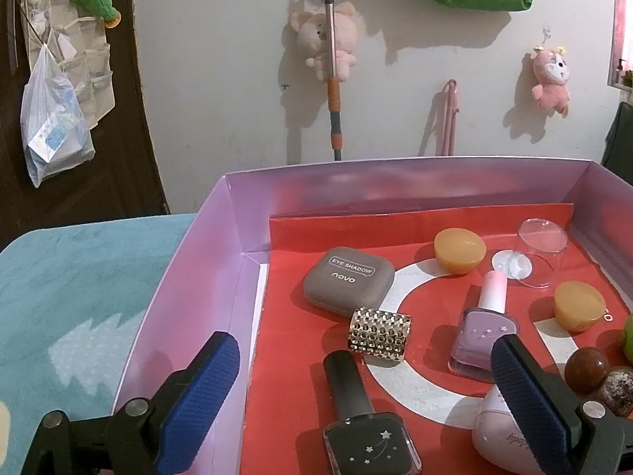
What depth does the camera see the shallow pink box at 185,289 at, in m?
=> 0.144 metres
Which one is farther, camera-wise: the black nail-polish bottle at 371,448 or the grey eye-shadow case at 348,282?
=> The grey eye-shadow case
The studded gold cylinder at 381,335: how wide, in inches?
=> 1.2 inches
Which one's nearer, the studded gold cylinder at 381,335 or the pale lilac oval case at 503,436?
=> The pale lilac oval case
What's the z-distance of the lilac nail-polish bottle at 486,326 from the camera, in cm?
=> 16.7 centimetres
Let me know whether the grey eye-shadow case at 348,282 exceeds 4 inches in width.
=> No
